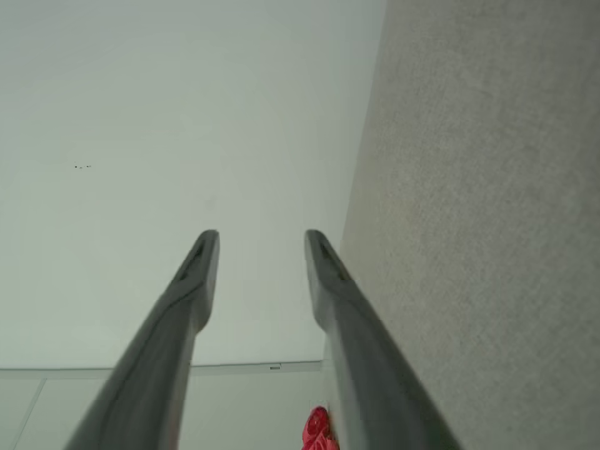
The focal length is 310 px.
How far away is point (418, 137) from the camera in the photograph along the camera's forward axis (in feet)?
0.818

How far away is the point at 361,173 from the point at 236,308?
619 mm

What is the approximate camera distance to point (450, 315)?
0.713 ft

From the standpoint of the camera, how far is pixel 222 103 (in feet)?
1.733

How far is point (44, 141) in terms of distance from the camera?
527 millimetres

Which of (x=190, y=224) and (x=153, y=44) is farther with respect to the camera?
(x=190, y=224)

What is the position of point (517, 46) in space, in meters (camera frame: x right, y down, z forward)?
(0.106, -0.087, 0.158)

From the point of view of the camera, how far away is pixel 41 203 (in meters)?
0.602

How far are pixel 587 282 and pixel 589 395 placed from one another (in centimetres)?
4.8

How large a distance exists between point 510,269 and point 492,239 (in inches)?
0.74

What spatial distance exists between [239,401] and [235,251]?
55.6 centimetres

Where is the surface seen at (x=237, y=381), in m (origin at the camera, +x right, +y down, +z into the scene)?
(-0.211, 0.532, 1.015)

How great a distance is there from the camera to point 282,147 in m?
0.589

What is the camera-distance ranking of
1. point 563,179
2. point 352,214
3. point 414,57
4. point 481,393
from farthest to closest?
point 352,214 → point 414,57 → point 481,393 → point 563,179

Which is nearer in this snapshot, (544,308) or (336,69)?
(544,308)

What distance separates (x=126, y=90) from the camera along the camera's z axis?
49.7 cm

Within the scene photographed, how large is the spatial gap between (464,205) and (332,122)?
1.349 feet

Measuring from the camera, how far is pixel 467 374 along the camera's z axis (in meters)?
0.203

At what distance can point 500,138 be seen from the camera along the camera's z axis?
0.563ft

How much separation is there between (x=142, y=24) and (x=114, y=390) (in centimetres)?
56.2

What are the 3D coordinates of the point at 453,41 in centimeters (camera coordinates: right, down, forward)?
(9.8, -11.8, 20.5)

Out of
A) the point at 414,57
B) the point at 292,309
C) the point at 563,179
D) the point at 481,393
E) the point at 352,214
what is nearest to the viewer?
the point at 563,179

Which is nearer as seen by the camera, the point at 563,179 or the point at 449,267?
the point at 563,179
